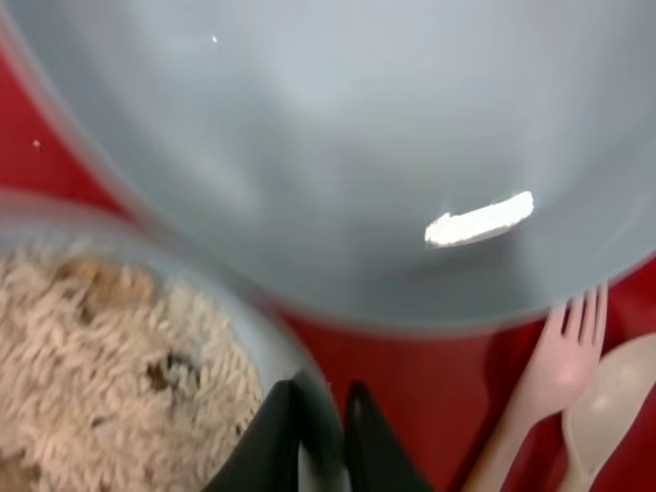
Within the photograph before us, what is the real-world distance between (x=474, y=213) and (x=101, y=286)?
0.313ft

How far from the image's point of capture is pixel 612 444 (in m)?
0.156

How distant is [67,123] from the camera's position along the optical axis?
3.69 inches

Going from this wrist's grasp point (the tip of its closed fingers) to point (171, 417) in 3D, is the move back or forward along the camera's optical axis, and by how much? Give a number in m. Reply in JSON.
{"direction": "forward", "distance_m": 0.020}

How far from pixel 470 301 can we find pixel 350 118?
0.059 meters

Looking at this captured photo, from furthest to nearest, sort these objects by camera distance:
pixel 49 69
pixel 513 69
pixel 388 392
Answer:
pixel 388 392, pixel 513 69, pixel 49 69

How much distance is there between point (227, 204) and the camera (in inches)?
4.07

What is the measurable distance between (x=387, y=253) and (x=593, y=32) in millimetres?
79

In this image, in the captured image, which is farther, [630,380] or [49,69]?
[630,380]

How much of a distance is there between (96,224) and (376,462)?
0.080m

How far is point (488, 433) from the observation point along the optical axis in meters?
0.153

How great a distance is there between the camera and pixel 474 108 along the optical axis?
11.2 centimetres

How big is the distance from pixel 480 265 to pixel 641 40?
0.073m

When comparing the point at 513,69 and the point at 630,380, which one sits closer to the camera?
the point at 513,69

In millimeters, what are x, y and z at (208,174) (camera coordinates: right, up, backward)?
(-27, 16, -101)

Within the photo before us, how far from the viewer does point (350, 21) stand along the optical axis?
0.099 metres

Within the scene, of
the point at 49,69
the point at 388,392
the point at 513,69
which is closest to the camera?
the point at 49,69

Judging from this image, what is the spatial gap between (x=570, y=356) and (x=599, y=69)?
85 mm

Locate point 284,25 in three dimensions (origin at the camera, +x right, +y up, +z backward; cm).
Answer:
(-0.9, 4.8, -9.5)

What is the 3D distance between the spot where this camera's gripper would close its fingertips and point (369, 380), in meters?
0.041

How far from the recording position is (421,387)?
140mm

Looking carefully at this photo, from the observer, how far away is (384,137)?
4.26 inches

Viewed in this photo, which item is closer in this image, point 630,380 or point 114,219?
point 114,219

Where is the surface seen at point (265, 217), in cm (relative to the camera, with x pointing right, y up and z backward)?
(-1.5, 0.7, -10.7)

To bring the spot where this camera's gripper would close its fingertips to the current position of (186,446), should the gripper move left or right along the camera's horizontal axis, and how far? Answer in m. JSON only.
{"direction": "left", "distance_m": 0.037}

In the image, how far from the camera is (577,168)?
120 mm

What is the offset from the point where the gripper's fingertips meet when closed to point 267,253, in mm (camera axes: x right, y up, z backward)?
(-13, 32, -14)
